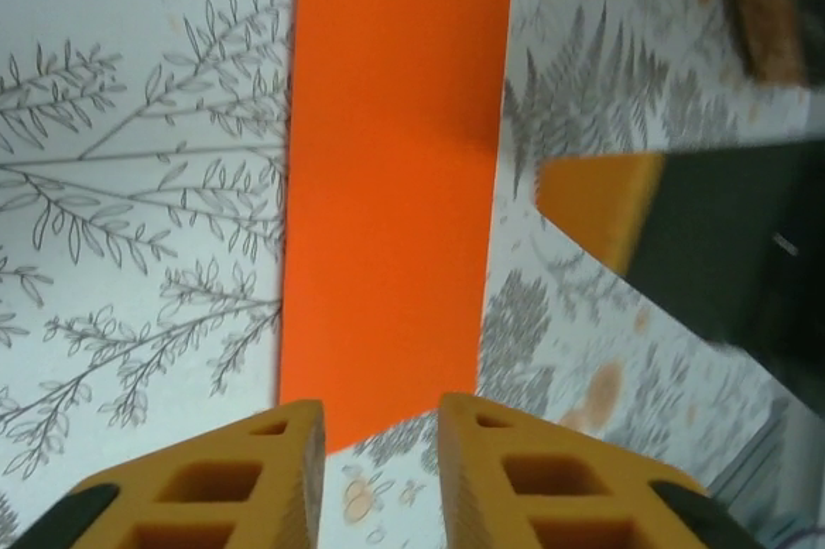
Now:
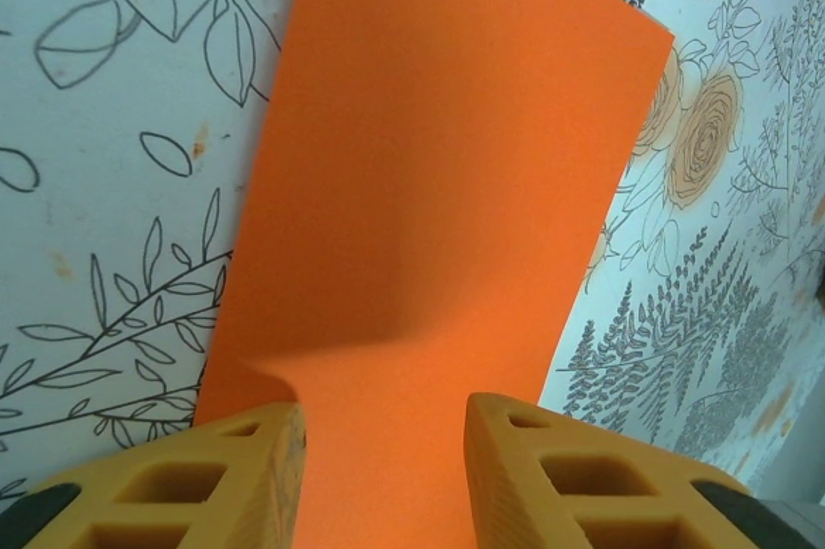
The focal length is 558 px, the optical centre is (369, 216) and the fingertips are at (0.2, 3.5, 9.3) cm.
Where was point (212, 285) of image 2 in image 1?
[244, 37]
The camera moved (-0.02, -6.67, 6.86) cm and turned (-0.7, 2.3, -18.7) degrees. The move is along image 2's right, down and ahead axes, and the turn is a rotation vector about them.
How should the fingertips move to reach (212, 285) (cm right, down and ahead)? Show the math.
Same point in image 1: (244, 37)
Lens distortion: small
Corrected for the turn = (244, 37) rotated by (0.7, -2.3, 18.7) degrees = (286, -7)
Parallax in y = -7 - 285 = -292 px
Pixels from centre = -7 - 216 = -223 px
Depth = (focal length · move down - pixels from centre · move ahead) / parallax = (558 · (-6.67) - (-223) · 6.86) / (-292) = (-3721.86 - (-1529.78)) / (-292) = -2192.08 / (-292) = 7.5 cm
Right of the camera = (x - centre x) · depth / focal length = (212 - 369) · 7.5 / 558 = -2.1 cm
Down from the camera = (y - centre y) · depth / focal length = (285 - 216) · 7.5 / 558 = 0.9 cm
Offset = (right, down, depth) - fingertips = (-2.1, 0.9, 7.5) - (0.2, 3.5, 9.3) = (-2.3, -2.6, -1.8) cm
If I closed now, would that point be between the fingertips? no
